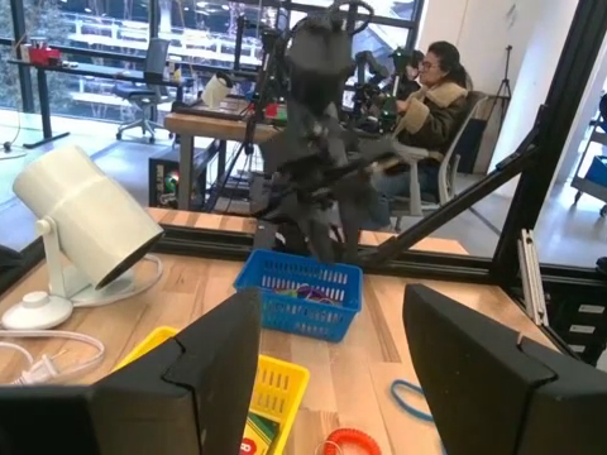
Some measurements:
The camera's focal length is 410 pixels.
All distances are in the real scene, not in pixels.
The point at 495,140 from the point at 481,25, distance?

112 cm

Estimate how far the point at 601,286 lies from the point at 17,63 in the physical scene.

437 cm

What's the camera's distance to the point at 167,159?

242 cm

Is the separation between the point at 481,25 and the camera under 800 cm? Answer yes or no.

yes

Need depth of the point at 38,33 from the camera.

349 cm

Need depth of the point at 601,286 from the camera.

70 cm

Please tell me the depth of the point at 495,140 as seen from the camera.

423 cm

